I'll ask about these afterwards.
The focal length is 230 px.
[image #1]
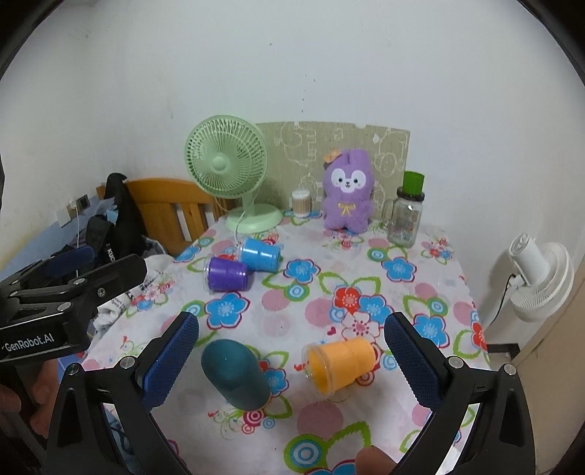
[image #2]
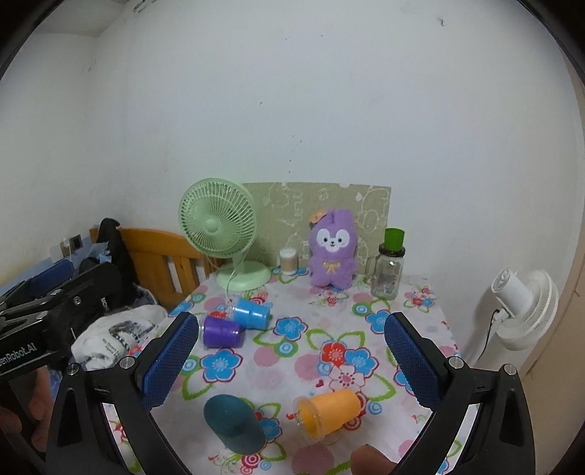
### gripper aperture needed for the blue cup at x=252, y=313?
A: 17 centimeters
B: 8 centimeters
B

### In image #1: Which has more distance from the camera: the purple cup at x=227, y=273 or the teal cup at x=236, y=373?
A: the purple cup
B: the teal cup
A

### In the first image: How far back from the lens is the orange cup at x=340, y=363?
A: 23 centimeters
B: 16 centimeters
A

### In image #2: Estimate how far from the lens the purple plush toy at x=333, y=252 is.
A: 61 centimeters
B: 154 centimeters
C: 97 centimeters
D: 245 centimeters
A

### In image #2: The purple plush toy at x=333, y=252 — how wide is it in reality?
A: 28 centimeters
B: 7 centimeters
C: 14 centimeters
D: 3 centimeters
C

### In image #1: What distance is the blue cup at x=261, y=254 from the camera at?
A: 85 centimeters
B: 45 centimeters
B

